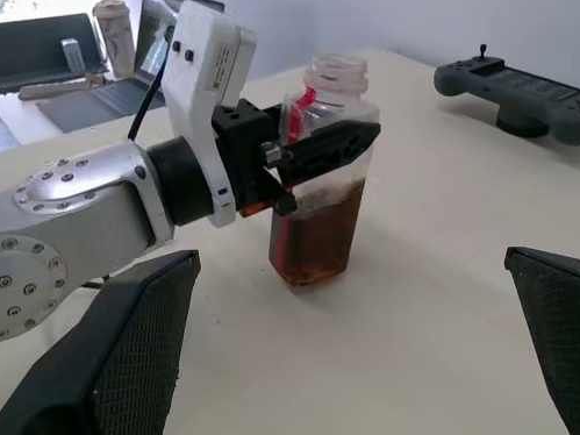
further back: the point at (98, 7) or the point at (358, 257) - the point at (98, 7)
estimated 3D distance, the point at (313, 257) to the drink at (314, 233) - 2 centimeters
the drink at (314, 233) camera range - 30 centimeters
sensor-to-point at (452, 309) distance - 32 centimeters
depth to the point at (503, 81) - 53 centimeters
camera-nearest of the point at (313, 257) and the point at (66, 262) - the point at (66, 262)
